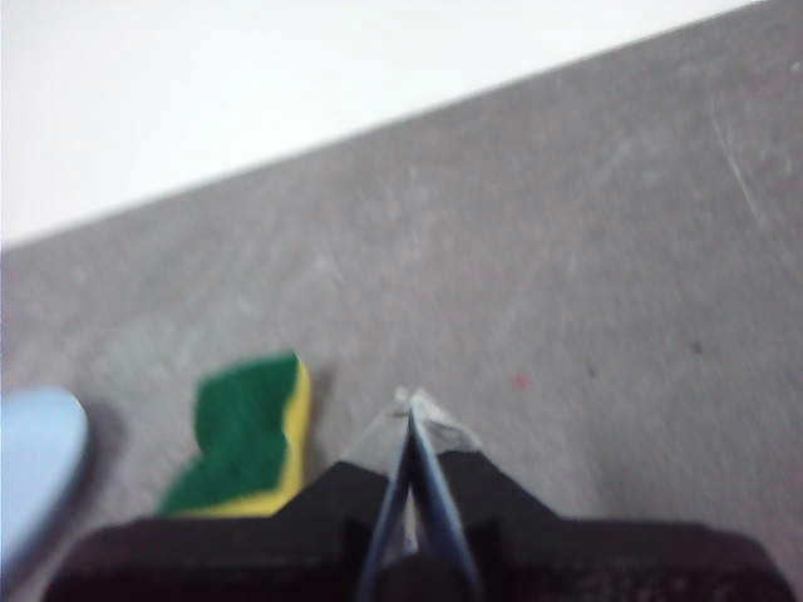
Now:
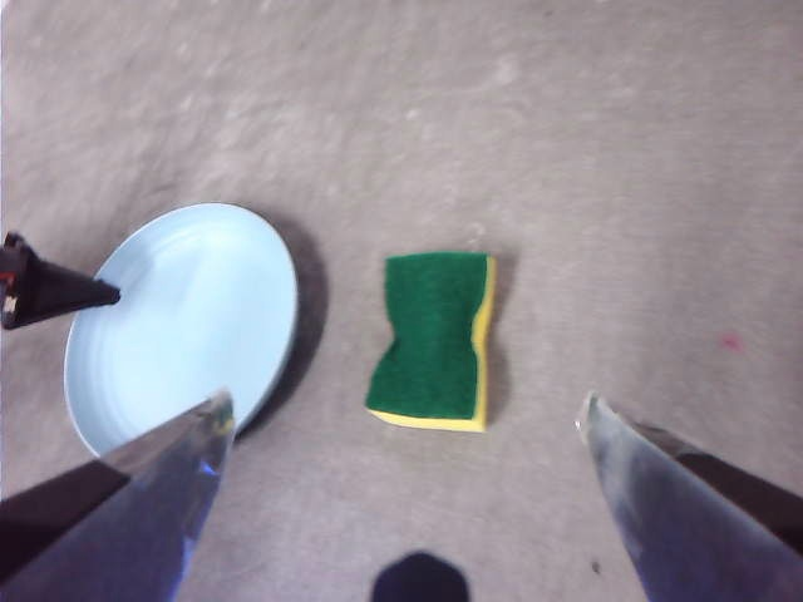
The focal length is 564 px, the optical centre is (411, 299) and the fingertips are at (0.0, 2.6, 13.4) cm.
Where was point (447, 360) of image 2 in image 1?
[252, 444]
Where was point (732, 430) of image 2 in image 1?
[537, 448]
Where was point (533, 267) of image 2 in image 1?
[347, 376]
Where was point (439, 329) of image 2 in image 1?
[246, 422]
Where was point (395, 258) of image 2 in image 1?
[206, 380]
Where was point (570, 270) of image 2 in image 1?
[379, 369]
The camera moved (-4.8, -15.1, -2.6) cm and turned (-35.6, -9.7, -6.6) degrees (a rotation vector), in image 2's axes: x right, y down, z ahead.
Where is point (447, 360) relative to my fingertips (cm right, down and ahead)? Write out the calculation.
Same point in image 1: (252, 444)
Lens distortion: small
With the camera's turn undone = (252, 444) rotated by (35.6, 9.7, 6.6) degrees = (355, 67)
Disparity in y = 67 - 360 = -293 px
Pixels from centre = 67 - 299 = -232 px
Depth = (focal length · move down - pixels from centre · move ahead) / disparity = (564 · (-15.1) - (-232) · (-2.6)) / (-293) = (-8516.4 - 603.2) / (-293) = -9119.6 / (-293) = 31.1 cm
Right of the camera = (x - centre x) · depth / focal length = (447 - 411) · 31.1 / 564 = 2.0 cm
Down from the camera = (y - centre y) · depth / focal length = (360 - 299) · 31.1 / 564 = 3.4 cm
Offset = (right, down, depth) - fingertips = (2.0, 3.4, 31.1) - (0.0, 2.6, 13.4) = (2.0, 0.8, 17.7) cm
Would closing now pinch that exact spot? no
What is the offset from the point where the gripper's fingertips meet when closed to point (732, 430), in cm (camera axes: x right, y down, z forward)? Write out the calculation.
Same point in image 1: (537, 448)
Lens distortion: small
With the camera's turn undone = (537, 448) rotated by (35.6, 9.7, 6.6) degrees = (652, 104)
Disparity in y = 104 - 430 = -326 px
Pixels from centre = 104 - 299 = -195 px
Depth = (focal length · move down - pixels from centre · move ahead) / disparity = (564 · (-15.1) - (-195) · (-2.6)) / (-326) = (-8516.4 - 507) / (-326) = -9023.4 / (-326) = 27.7 cm
Right of the camera ≈ 15.6 cm
Down from the camera ≈ 6.4 cm
Offset = (right, down, depth) - fingertips = (15.6, 6.4, 27.7) - (0.0, 2.6, 13.4) = (15.6, 3.8, 14.3) cm
Would closing now pinch that exact spot? no
